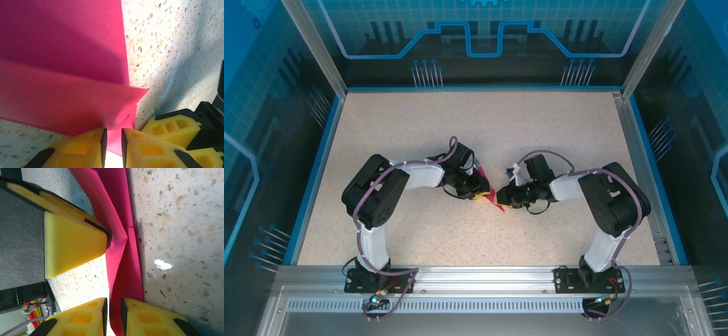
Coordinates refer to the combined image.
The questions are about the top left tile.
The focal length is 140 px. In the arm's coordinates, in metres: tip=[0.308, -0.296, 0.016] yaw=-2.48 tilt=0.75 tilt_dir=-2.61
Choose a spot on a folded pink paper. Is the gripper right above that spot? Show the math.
Folded pink paper: at (70, 70)
Where the gripper would land: (110, 130)
Error right in the image ≈ -0.020 m
Error up in the image ≈ 0.052 m
Image right, in the arm's axes = (cos(yaw), sin(yaw)) = (cos(-2.48), sin(-2.48)) = (-0.789, -0.614)
Image up, in the arm's axes = (-sin(yaw), cos(yaw)) = (0.614, -0.789)
Move = error right · image right + error up · image up = -0.020 · (-0.789, -0.614) + 0.052 · (0.614, -0.789) = (0.048, -0.029) m
Target = tip + move = (0.308, -0.296) + (0.048, -0.029) = (0.356, -0.325) m
Distance to move = √(0.048² + (-0.029)²) = 0.056 m
Lined up (within 0.02 m)? 0.056 ≥ 0.02, so no
